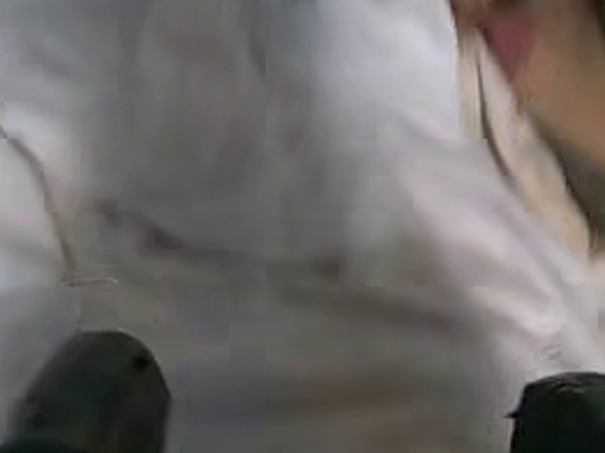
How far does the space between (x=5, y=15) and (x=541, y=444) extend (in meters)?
0.135

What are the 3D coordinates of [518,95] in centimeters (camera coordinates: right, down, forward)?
(4.6, -2.8, 20.6)

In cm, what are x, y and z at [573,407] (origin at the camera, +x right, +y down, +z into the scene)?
(2.6, 1.7, 9.0)

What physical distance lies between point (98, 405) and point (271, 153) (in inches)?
4.18

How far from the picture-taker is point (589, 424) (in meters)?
0.085

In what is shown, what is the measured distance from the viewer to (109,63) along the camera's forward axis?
186mm

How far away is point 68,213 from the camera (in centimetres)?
17.9

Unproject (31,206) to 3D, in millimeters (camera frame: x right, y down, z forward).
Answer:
(-51, -4, 175)

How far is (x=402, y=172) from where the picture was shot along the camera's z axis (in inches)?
7.25

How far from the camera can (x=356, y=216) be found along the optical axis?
0.177 metres

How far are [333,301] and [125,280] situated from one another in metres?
0.040

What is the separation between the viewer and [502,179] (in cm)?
19.9

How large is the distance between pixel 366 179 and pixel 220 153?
29 mm

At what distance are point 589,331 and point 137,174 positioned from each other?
3.71 inches

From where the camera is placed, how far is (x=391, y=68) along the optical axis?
0.192 meters

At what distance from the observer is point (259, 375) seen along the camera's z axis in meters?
0.163

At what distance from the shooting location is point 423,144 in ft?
0.622

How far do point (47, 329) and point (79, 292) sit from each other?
0.033 feet
